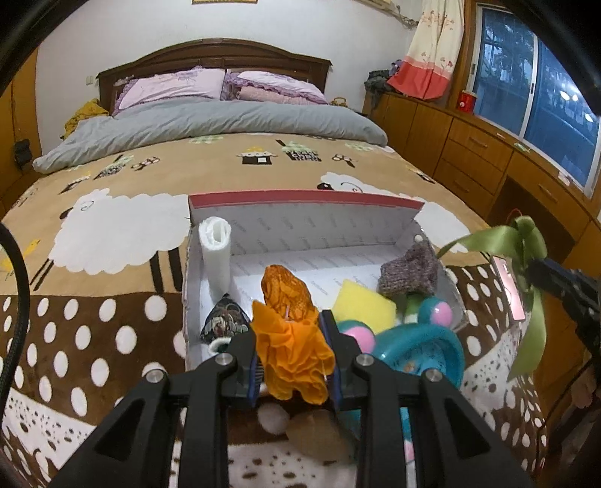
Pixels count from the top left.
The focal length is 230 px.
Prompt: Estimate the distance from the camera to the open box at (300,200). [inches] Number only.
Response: 8.9

